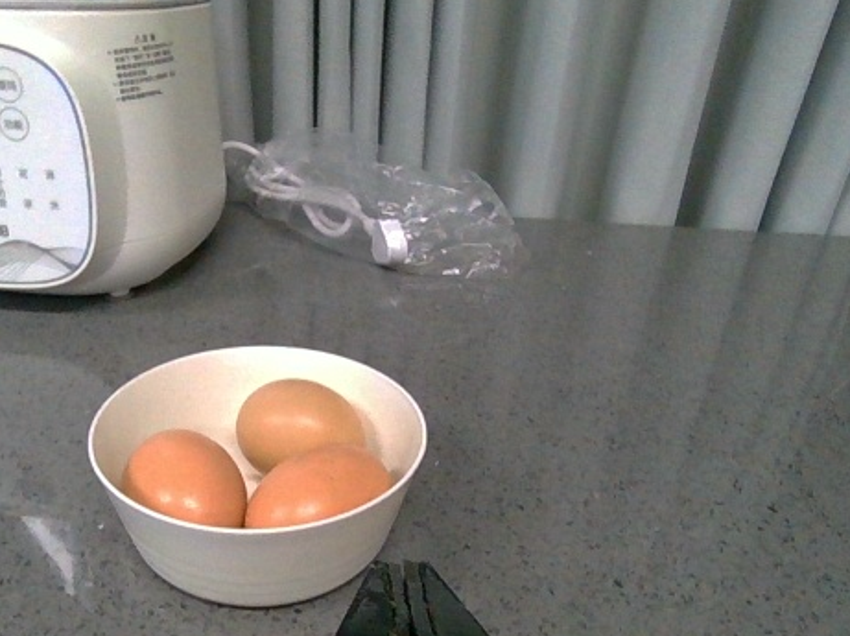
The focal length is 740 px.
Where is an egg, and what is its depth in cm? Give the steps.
Pixel: (181, 474)
Edge pixels: (129, 461), (246, 490)
Size in pixels = sqrt((246 - 129)**2 + (490 - 461)**2) = 121 px
Physical size ~ 4.2 cm
Distance = focal length * physical size / size in pixels = 740 * 4.2 / 121 = 25.7 cm
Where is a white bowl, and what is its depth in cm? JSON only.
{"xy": [235, 566], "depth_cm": 22.8}
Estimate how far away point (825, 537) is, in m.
0.291
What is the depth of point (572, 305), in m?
0.499
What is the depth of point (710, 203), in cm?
66.1
